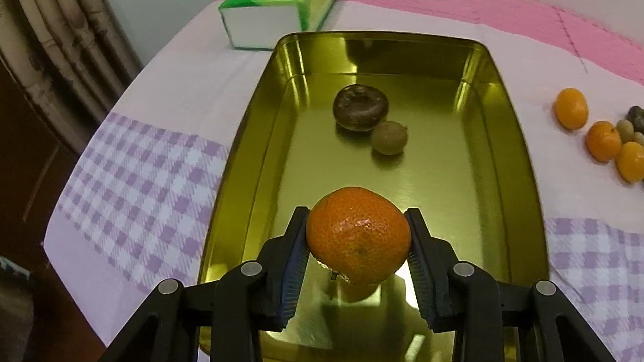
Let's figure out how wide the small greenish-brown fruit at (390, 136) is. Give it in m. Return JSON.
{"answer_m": 0.026}
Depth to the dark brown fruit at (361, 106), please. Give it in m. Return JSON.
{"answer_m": 0.211}
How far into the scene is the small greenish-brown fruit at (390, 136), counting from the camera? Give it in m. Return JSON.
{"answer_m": 0.196}
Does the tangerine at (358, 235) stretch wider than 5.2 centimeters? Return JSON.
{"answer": false}
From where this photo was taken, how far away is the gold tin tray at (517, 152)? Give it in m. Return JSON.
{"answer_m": 0.162}
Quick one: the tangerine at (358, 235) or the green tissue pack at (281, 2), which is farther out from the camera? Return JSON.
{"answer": "green tissue pack"}
